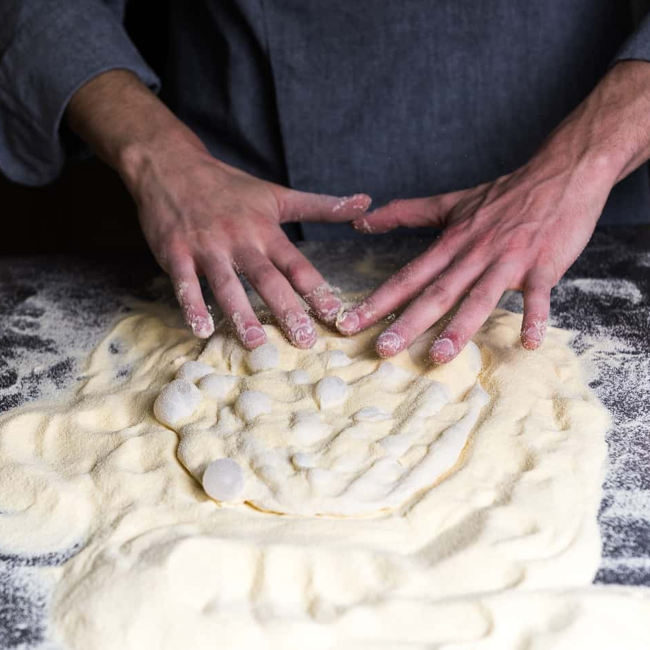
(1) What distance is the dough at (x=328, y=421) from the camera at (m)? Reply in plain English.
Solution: Approximately 0.877 metres.
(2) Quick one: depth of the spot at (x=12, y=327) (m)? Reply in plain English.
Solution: Estimated at 1.047 metres.
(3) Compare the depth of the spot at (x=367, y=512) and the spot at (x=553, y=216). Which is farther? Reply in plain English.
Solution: I'd go with the spot at (x=553, y=216).
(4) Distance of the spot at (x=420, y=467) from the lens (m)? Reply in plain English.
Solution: I'd say 0.834 metres.
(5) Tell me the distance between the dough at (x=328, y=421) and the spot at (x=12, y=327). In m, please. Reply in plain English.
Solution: Straight line: 0.306 metres.
